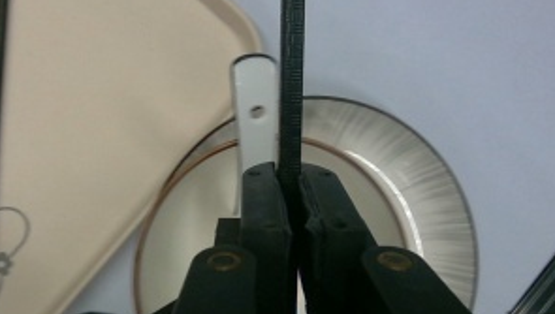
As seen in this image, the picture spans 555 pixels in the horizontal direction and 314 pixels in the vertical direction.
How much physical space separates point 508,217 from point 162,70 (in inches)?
9.20

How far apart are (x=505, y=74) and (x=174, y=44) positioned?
0.21 metres

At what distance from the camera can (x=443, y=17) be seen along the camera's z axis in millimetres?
264

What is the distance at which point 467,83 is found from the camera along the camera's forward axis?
266 millimetres

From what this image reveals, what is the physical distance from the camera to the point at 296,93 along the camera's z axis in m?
0.09

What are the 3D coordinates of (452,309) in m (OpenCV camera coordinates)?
(0.025, 0.022, 0.060)

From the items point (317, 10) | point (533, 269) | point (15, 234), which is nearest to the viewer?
point (15, 234)

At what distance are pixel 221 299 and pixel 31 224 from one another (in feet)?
0.63

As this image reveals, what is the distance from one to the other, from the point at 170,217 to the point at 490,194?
206mm

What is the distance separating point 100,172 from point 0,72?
0.07 m

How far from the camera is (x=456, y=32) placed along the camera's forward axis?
266mm

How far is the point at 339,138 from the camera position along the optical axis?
23.3cm

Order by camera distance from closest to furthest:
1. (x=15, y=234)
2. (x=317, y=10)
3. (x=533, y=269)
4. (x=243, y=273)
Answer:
(x=243, y=273), (x=15, y=234), (x=317, y=10), (x=533, y=269)

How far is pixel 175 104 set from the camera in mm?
227

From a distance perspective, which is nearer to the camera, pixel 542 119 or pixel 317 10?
pixel 317 10

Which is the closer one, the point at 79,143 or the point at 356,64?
the point at 79,143

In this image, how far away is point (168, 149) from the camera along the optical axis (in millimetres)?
225

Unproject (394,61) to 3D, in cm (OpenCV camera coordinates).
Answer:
(7.0, -5.8, 25.6)

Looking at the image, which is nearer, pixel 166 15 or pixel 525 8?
pixel 166 15

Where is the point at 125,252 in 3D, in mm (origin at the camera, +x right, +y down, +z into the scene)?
(-85, 53, 220)

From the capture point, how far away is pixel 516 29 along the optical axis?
0.901 feet

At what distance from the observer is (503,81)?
27.1 centimetres

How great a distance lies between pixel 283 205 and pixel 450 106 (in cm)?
20.9
